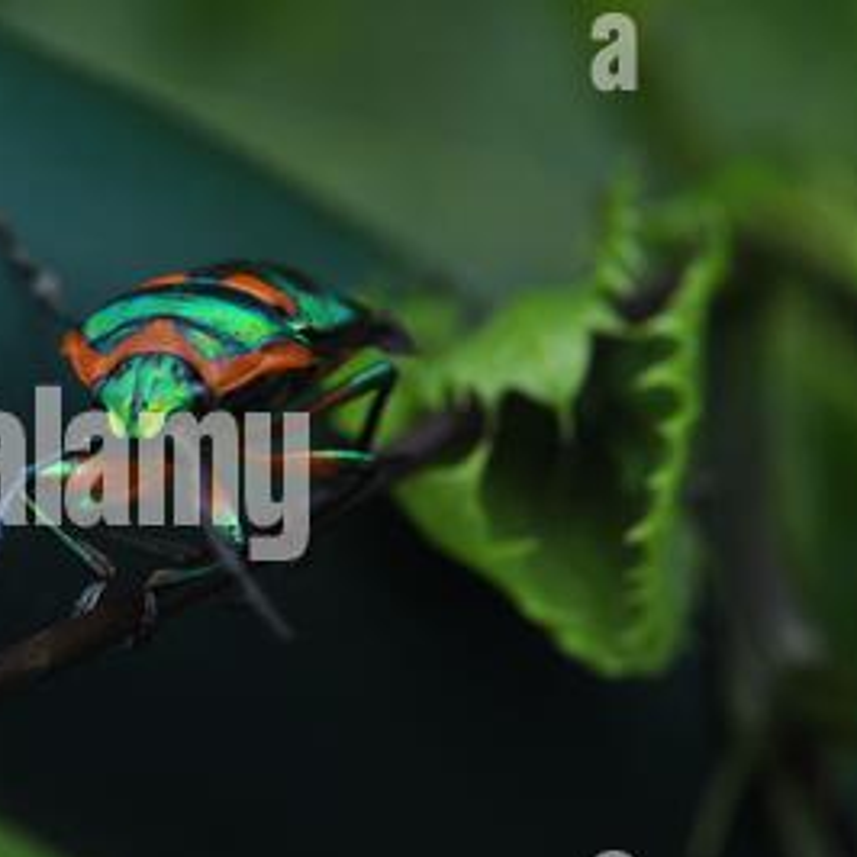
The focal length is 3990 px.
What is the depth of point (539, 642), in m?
0.13
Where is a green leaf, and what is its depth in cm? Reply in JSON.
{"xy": [584, 442], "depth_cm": 13.2}
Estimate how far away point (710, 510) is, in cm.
14.9
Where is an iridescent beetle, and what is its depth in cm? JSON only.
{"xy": [201, 375], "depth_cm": 11.7}
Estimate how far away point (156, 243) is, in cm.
12.6
